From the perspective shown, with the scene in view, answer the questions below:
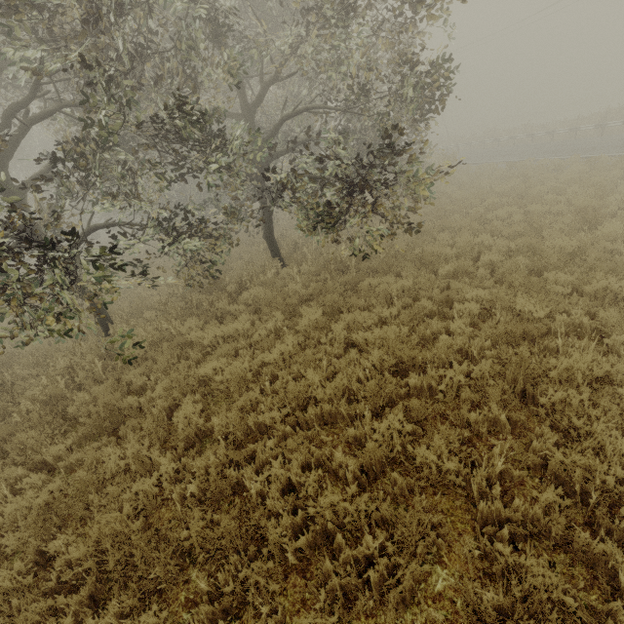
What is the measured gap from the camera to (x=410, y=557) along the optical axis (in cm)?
316

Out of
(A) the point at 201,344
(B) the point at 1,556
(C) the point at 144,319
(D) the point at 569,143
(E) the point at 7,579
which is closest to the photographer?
(E) the point at 7,579

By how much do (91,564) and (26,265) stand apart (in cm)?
429

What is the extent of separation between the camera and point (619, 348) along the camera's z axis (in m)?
4.67

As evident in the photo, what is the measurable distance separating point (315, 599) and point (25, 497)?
14.1ft

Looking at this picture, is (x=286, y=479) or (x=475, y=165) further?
(x=475, y=165)

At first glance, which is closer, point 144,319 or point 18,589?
point 18,589

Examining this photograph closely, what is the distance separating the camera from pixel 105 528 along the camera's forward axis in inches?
139

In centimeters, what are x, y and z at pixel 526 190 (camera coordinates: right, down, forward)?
(905, -511, 1314)

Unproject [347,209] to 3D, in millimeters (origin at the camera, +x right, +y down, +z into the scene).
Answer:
(874, -2525, 7660)

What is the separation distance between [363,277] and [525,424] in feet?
17.6

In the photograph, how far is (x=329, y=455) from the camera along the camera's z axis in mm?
4250

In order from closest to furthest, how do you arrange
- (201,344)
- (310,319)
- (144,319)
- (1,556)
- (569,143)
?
(1,556) < (310,319) < (201,344) < (144,319) < (569,143)

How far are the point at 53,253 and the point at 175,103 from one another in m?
3.00

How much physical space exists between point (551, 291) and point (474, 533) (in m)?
4.96

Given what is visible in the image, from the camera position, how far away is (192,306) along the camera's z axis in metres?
9.77

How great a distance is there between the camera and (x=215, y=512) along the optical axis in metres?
4.05

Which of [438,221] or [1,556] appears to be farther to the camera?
[438,221]

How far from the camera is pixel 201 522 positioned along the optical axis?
353 centimetres

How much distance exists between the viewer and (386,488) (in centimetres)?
368

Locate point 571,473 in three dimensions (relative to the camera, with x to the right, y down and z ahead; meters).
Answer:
(2.65, 1.65, 3.18)

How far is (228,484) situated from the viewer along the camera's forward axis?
4102 millimetres

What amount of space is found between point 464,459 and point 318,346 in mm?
3475
